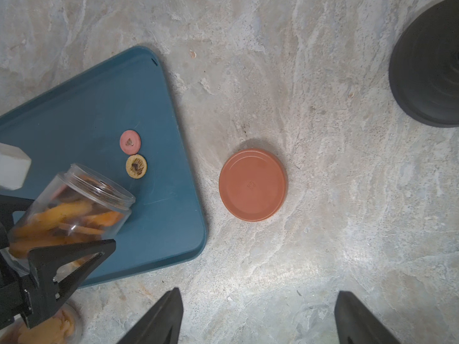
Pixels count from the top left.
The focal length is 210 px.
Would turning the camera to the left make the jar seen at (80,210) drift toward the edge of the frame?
no
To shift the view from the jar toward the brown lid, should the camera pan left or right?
right
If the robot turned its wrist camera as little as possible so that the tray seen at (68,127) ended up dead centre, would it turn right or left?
left
